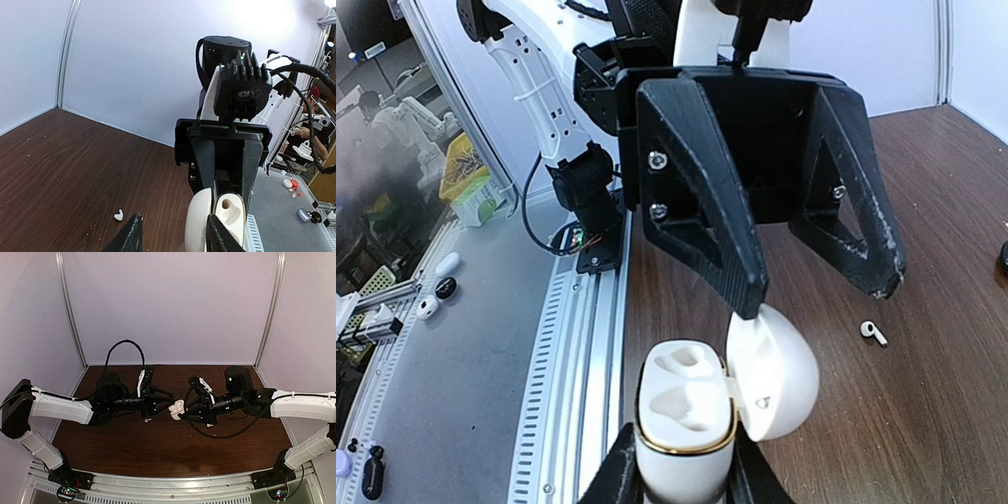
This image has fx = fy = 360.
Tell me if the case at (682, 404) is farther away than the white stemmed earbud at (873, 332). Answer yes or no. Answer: no
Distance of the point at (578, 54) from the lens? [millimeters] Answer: approximately 225 mm
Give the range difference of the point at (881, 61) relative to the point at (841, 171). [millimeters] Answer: approximately 470 mm
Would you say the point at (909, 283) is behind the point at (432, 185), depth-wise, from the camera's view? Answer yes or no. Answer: no
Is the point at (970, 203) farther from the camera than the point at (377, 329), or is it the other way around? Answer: the point at (377, 329)
